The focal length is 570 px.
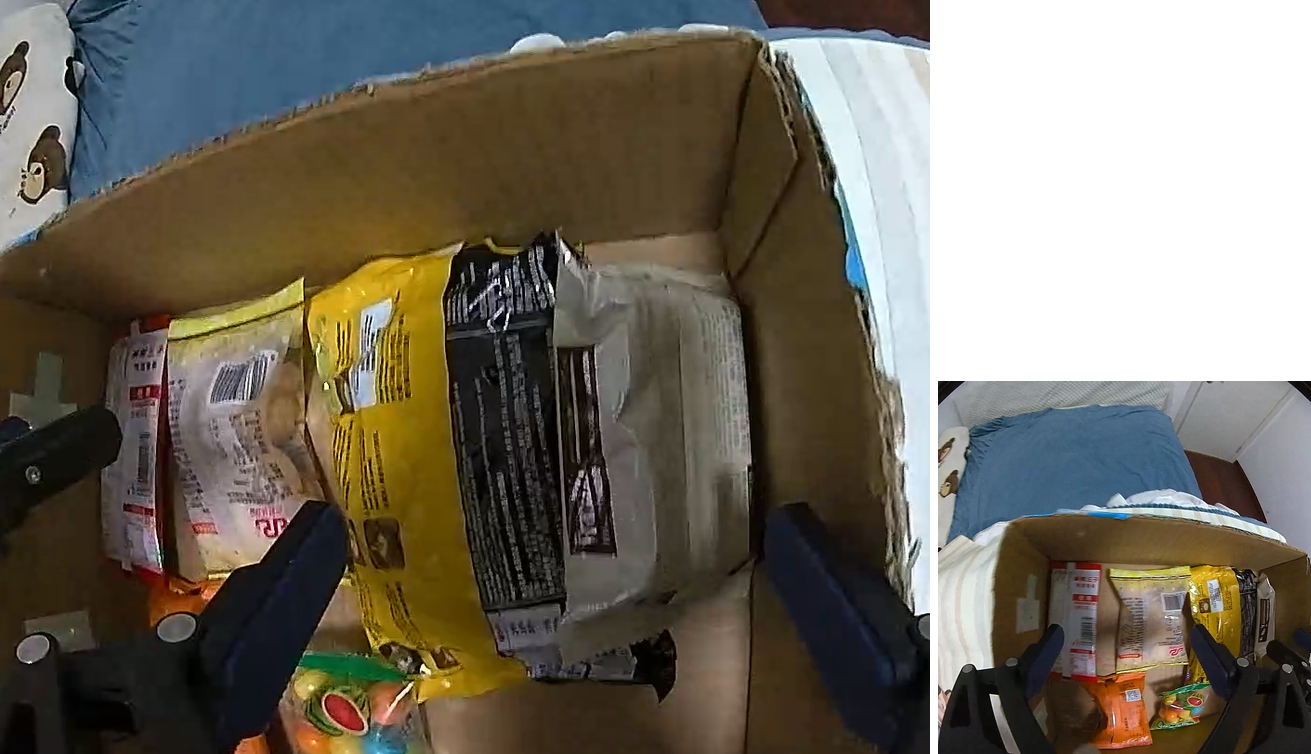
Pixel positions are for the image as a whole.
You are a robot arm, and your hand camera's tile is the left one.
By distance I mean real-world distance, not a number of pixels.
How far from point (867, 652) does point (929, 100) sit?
0.261 meters

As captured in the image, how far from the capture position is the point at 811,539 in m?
0.088

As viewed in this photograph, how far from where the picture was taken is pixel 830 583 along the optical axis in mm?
77

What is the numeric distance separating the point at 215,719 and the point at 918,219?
0.269 m

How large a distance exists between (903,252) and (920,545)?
4.64 inches

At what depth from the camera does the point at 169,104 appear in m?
0.766

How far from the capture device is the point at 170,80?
0.783 meters

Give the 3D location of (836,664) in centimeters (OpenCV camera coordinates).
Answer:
(5.8, 4.9, 7.1)

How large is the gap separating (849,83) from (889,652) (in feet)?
0.809

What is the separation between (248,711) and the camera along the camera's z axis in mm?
72

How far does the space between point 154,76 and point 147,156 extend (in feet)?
0.667

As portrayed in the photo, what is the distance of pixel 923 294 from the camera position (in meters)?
0.170

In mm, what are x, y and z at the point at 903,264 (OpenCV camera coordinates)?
(171, -43, 174)

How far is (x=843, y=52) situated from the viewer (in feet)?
0.639

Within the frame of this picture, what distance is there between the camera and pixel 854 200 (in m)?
0.184

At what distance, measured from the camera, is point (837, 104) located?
192 millimetres

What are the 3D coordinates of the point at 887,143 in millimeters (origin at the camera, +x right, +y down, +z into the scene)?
(179, -101, 182)
